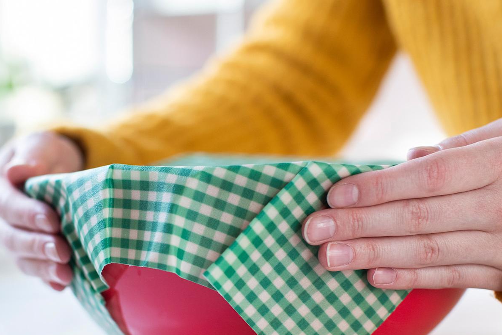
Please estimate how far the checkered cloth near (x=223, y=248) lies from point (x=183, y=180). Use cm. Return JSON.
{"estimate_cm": 3.7}
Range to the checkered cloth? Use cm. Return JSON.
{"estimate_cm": 46.2}
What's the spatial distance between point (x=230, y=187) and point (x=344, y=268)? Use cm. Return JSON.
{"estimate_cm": 6.8}
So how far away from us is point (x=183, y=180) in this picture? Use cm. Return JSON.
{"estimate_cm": 45.4}
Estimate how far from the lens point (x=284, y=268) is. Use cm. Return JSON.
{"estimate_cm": 46.5}
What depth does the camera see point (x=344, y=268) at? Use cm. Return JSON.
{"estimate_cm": 46.9}
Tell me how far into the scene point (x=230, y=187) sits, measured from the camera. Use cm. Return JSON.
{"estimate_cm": 45.6}
